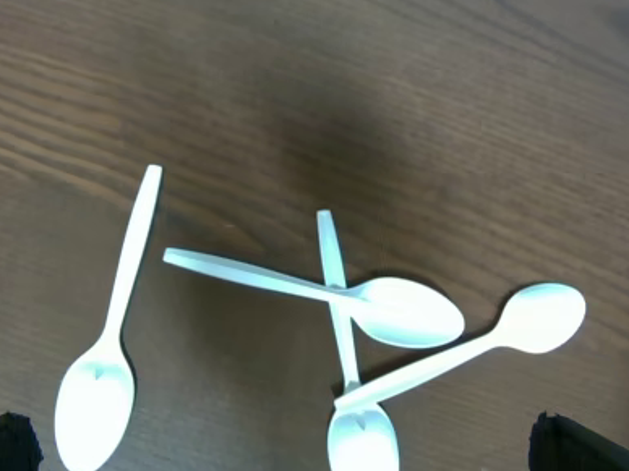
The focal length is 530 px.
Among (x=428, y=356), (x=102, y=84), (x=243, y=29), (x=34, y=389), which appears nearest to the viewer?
(x=34, y=389)

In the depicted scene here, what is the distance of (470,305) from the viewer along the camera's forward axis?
314 millimetres

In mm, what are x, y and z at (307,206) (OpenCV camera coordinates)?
(-5, -17, 315)

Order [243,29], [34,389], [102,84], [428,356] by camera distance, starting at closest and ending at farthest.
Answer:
[34,389] → [428,356] → [102,84] → [243,29]

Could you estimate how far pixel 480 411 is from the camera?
0.294m

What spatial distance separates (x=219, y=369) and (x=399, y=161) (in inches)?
6.61

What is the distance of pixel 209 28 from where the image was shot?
34.3cm

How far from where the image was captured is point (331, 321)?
295mm

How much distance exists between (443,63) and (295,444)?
0.262m

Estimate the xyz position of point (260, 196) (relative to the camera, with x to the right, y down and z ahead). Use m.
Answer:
(-0.033, -0.023, 0.312)

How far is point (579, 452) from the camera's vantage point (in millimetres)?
82

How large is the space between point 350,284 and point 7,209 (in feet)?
0.651

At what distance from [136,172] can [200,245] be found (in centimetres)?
5.8

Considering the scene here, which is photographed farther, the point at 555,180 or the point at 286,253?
the point at 555,180

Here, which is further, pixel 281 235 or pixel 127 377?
pixel 281 235

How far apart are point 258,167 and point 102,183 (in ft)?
0.299

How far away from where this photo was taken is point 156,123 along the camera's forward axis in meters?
0.315

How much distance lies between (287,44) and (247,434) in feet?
0.799

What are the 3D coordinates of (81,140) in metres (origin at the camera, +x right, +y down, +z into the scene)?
(-0.138, -0.056, 0.304)

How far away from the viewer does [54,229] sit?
284 mm

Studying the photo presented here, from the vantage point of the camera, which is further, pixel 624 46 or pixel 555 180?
pixel 624 46

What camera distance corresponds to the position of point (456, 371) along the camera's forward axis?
0.982 ft

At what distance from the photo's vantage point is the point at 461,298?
0.314 meters
